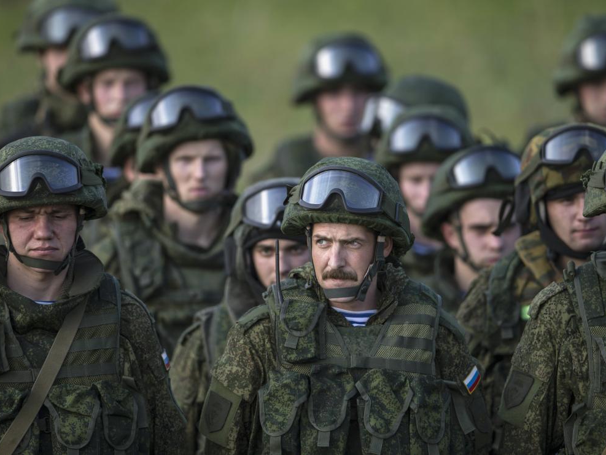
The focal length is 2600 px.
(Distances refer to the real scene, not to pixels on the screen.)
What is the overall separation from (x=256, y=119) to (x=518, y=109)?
15.0 feet

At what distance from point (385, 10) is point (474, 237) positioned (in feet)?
84.6

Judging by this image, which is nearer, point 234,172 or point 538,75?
point 234,172

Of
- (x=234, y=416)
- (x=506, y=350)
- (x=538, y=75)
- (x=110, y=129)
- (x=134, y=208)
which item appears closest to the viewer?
(x=234, y=416)

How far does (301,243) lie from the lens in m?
16.1

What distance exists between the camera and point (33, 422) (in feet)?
40.3

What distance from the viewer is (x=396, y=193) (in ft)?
43.1

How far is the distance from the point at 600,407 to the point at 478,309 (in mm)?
4283

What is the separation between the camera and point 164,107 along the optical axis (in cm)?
1996

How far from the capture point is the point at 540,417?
12710 millimetres

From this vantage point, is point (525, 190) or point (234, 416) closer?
point (234, 416)

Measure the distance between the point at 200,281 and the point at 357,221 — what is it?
6663 millimetres

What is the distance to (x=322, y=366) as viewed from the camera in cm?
1253

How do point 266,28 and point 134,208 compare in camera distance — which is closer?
point 134,208

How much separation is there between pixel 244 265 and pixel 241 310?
0.34 meters

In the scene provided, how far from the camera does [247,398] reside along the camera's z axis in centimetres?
1256

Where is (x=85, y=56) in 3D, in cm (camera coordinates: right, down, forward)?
(-204, -160, 2439)

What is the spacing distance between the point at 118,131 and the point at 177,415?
29.2 ft

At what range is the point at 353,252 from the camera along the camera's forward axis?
12827 millimetres

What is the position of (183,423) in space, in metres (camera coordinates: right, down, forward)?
(-0.61, 1.00, 13.31)

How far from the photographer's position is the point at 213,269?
764 inches

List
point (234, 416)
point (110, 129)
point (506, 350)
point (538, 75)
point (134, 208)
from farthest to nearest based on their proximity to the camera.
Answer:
point (538, 75)
point (110, 129)
point (134, 208)
point (506, 350)
point (234, 416)

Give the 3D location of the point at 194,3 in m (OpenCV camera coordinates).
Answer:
(-1.97, -4.04, 47.11)
